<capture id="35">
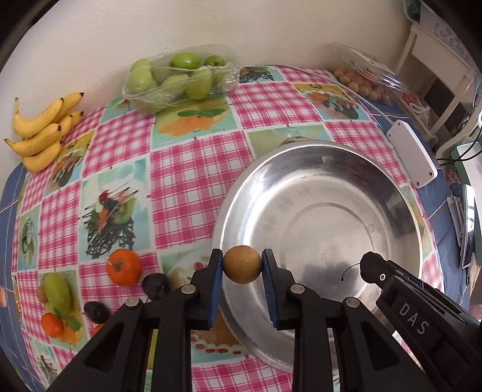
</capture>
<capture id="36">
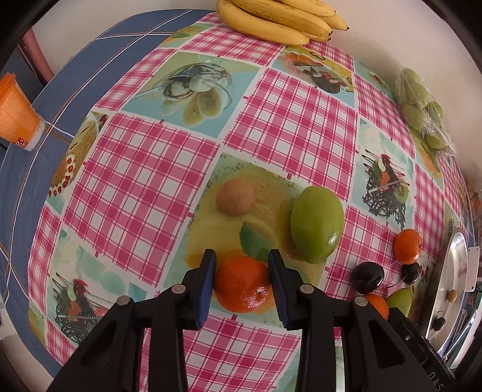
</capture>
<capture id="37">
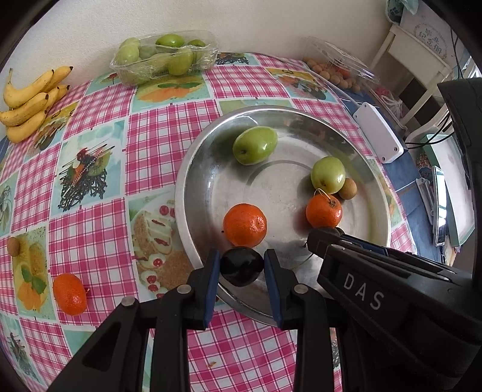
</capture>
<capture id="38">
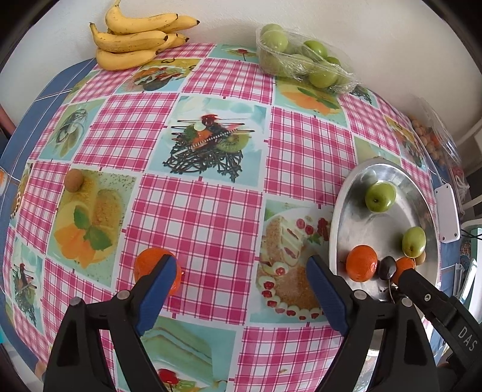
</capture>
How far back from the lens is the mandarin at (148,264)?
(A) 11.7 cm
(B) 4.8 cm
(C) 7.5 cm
A
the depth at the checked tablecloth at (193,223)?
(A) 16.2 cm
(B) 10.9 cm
A
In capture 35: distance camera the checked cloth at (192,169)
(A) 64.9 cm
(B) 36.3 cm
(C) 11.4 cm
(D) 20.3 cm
D
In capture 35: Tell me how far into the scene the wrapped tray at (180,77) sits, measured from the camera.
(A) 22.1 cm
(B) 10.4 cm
A
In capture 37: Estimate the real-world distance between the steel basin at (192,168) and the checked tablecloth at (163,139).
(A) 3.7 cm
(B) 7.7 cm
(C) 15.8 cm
B
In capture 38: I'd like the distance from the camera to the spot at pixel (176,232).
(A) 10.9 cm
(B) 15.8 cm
B
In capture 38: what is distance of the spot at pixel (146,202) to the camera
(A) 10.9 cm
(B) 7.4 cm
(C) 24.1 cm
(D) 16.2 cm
D
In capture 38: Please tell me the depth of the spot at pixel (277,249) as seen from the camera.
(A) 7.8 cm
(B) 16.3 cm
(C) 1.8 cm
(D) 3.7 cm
B
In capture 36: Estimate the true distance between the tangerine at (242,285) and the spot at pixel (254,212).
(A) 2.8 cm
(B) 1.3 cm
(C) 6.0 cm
C
